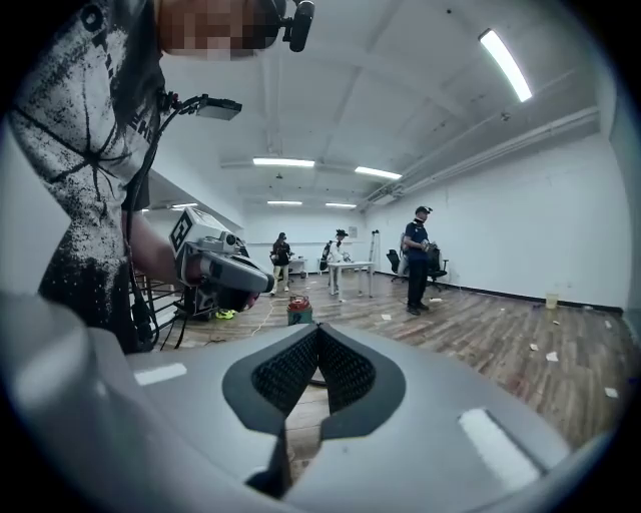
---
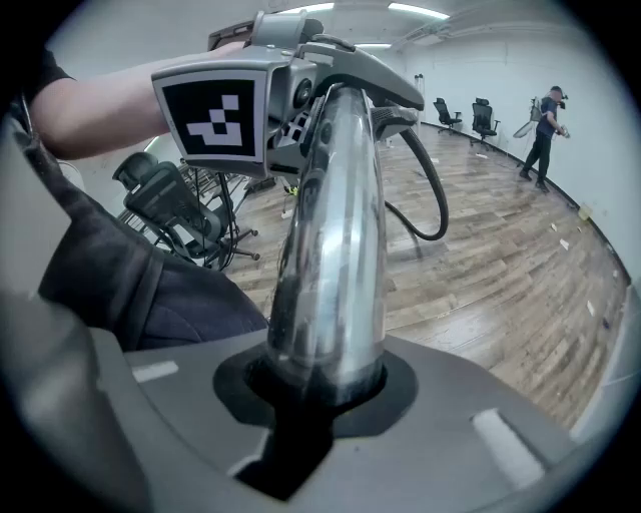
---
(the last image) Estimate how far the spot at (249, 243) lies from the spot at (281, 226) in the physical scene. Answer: 0.45 m
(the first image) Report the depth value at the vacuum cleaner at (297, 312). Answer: 1.71 m
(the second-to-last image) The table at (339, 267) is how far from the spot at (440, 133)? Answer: 3.87 m
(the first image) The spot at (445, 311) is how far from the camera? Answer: 2.06 m
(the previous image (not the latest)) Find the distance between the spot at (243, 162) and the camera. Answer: 3.55 m
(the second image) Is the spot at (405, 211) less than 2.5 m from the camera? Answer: Yes
